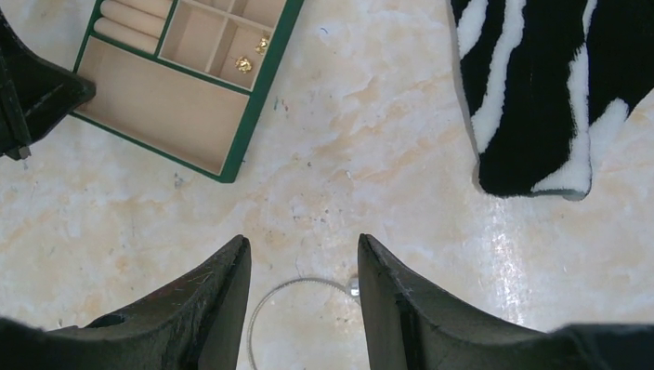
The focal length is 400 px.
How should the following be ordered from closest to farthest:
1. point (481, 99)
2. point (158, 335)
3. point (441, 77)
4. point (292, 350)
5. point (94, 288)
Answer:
point (158, 335) < point (481, 99) < point (441, 77) < point (292, 350) < point (94, 288)

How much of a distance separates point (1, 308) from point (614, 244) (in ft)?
1.647

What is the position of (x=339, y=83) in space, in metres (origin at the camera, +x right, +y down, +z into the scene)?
(0.009, -0.075, 0.297)

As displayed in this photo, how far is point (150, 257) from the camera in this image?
32.8 centimetres

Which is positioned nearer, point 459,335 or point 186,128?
point 459,335

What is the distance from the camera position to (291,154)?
30.5 centimetres

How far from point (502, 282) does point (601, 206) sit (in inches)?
3.15

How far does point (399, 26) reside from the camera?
289 mm

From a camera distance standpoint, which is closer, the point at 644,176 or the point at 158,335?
the point at 158,335

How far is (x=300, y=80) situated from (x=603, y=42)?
19.3cm

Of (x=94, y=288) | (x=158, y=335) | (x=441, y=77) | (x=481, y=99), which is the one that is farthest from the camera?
(x=94, y=288)

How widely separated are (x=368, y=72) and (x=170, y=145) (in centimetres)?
16.6

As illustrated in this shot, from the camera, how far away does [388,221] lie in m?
0.291

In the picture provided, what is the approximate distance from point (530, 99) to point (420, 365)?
218 mm

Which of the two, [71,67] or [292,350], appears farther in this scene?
[71,67]

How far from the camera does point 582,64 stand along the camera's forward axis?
22.7 cm

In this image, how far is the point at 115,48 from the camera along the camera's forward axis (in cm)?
32.6

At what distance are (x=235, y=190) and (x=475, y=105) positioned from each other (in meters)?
0.184

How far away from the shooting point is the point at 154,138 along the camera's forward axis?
1.056 ft

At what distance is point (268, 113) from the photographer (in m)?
0.308

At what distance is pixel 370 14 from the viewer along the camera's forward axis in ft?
0.961

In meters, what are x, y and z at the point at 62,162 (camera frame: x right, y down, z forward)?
(-0.233, -0.020, 0.343)

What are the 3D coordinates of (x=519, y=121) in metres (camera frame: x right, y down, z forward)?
(0.116, -0.038, 0.246)
